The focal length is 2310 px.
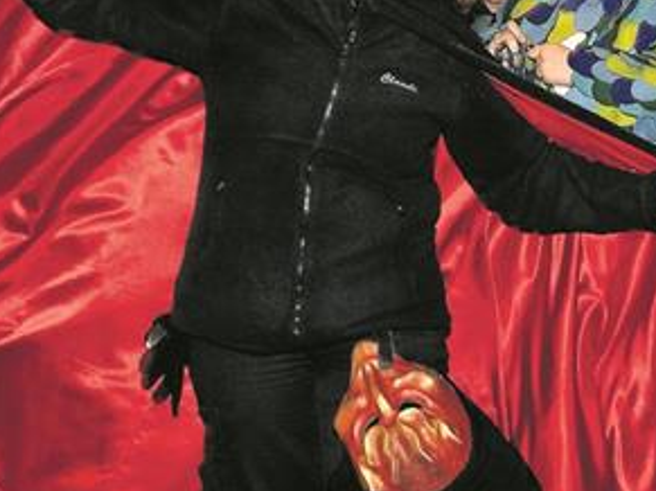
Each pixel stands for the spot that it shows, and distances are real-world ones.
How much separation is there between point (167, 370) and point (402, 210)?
0.67 m

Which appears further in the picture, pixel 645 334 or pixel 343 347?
pixel 645 334

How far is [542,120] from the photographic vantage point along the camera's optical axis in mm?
4812

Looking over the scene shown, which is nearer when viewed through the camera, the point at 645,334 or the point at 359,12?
the point at 359,12

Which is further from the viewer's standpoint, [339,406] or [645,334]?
[645,334]

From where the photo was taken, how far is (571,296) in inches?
196

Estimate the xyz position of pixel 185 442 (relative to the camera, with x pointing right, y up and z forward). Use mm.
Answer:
(-293, -408, 4781)

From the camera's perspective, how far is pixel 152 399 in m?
4.77

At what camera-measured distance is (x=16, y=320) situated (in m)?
4.88

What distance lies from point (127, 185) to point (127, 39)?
61cm

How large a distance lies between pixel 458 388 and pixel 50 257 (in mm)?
913

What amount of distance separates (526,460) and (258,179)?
980 mm

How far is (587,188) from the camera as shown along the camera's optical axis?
180 inches

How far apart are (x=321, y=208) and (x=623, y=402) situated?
110cm

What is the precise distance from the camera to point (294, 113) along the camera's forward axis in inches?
166

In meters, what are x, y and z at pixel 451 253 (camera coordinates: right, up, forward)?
(0.26, -0.02, 4.91)

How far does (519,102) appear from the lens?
473 cm

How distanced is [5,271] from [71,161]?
0.27 m

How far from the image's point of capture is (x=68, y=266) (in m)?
4.86

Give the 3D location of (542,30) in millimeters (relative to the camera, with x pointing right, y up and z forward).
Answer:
(515, 518, 5544)

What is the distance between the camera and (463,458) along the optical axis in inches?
164
